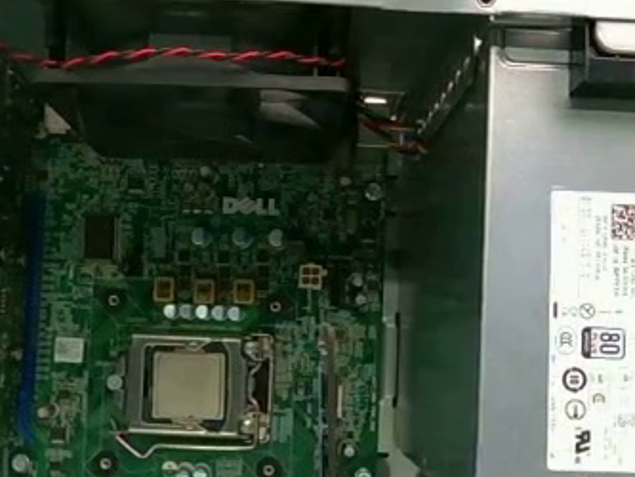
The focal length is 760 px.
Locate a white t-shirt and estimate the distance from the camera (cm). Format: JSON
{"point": null, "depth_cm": null}
Depth to the spot at pixel 456,437, please. Use cm. Format: JSON
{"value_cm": 23.2}
Give a pixel on a square metal CPU socket, and its distance along the optical axis in cm. Format: JSON
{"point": [187, 386], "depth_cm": 33.7}
What's the additional depth of the spot at pixel 58,245 compared with the grey boxy power supply at 618,331 in cm? Format: JSON
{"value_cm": 13.4}
